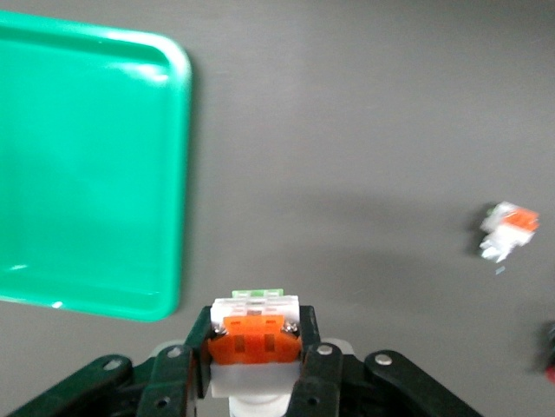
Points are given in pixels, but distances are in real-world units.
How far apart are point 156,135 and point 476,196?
374 mm

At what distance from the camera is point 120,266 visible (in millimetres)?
431

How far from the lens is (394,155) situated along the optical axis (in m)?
0.376

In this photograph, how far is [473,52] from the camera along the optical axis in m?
0.345

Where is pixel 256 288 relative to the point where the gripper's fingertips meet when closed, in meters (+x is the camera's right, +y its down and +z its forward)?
(-0.020, 0.036, 0.266)

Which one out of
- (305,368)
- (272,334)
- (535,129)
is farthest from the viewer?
(535,129)

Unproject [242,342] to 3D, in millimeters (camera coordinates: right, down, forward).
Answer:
(-15, 50, 129)

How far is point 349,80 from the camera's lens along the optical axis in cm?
35.8

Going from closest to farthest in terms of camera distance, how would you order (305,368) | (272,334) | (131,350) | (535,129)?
(305,368) < (272,334) < (535,129) < (131,350)

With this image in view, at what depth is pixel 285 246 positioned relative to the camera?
0.412m

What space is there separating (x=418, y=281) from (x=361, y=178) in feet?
0.494

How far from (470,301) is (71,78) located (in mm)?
542

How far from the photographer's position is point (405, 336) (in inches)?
17.18

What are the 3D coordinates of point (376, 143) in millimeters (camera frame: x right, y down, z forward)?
(108, -76, 374)

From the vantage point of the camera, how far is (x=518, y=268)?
403mm

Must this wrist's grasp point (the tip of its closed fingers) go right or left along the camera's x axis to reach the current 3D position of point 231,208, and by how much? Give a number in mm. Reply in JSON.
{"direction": "left", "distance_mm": 48}

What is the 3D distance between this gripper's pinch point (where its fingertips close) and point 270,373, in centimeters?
3.4

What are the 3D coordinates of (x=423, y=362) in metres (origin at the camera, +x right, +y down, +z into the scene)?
(0.192, 0.201, 0.446)

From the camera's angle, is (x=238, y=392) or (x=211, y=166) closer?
(x=238, y=392)

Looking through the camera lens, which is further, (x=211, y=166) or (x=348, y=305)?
(x=348, y=305)

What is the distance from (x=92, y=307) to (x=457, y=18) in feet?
1.742

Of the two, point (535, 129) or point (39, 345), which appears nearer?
point (535, 129)

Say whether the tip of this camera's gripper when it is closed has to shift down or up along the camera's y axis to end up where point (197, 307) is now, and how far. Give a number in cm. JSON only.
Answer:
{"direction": "down", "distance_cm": 6.3}

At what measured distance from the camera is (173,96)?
34.6cm

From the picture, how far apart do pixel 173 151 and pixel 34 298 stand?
271 mm

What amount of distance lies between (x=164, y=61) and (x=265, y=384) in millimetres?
337

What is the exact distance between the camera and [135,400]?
0.344 ft
